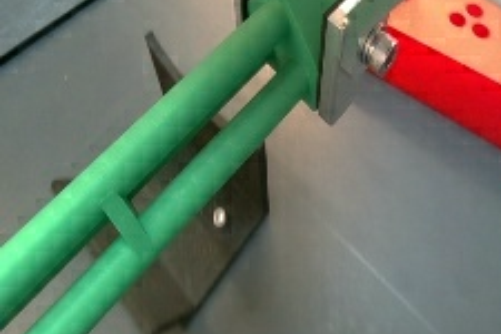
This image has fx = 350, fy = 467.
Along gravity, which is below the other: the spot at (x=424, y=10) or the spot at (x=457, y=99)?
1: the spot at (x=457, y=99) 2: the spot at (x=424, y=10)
1
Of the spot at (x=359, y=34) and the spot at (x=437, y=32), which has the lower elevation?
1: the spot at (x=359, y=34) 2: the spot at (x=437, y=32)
2
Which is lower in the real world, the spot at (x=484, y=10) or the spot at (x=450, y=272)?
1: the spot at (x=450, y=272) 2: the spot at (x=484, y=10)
1
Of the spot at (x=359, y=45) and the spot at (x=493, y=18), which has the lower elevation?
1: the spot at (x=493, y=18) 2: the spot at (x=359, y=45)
1
